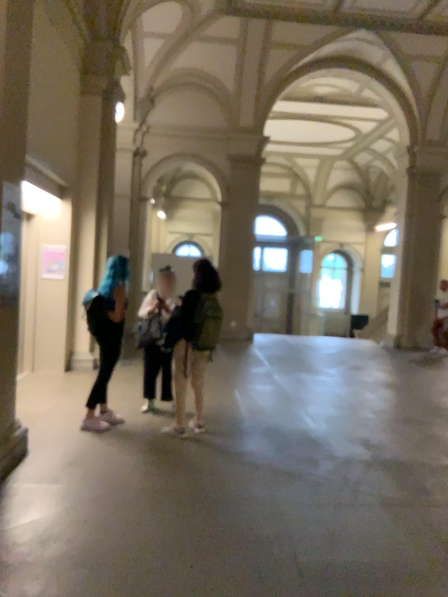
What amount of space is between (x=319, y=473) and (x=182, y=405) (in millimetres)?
1489

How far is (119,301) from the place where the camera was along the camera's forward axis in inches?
186

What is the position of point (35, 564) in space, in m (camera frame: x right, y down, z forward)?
(-0.95, 1.34, 2.54)

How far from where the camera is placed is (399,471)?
409cm

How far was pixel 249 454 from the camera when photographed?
4297mm

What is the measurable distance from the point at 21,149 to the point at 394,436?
13.6ft

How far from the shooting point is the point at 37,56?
487 centimetres

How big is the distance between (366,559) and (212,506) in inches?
40.1

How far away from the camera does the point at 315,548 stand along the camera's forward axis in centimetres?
288

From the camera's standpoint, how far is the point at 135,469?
3855mm

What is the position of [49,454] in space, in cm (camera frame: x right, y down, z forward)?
(-139, 125, 400)

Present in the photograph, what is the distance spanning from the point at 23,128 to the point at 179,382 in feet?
8.40

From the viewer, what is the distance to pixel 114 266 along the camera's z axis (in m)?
4.82

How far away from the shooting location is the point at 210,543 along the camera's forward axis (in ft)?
9.41

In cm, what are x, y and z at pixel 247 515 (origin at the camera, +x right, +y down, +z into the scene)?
(14, 140, 323)

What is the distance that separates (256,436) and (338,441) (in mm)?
764

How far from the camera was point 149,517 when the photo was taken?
3.12 metres
